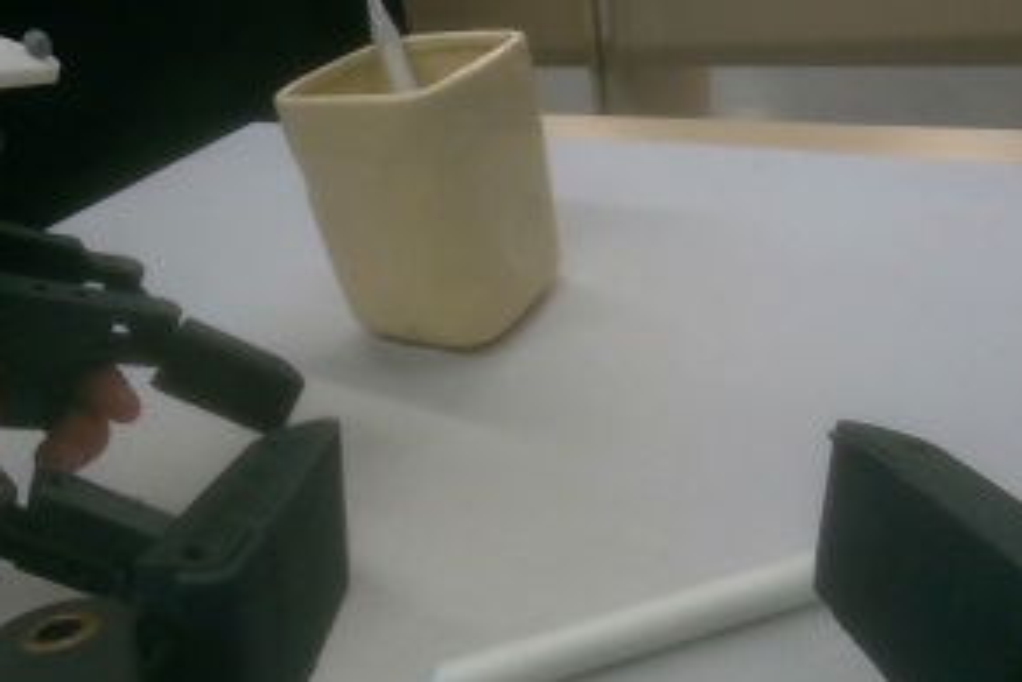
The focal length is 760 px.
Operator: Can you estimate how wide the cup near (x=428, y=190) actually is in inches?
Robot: ~3.8 inches
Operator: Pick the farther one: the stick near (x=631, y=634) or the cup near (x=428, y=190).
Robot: the cup
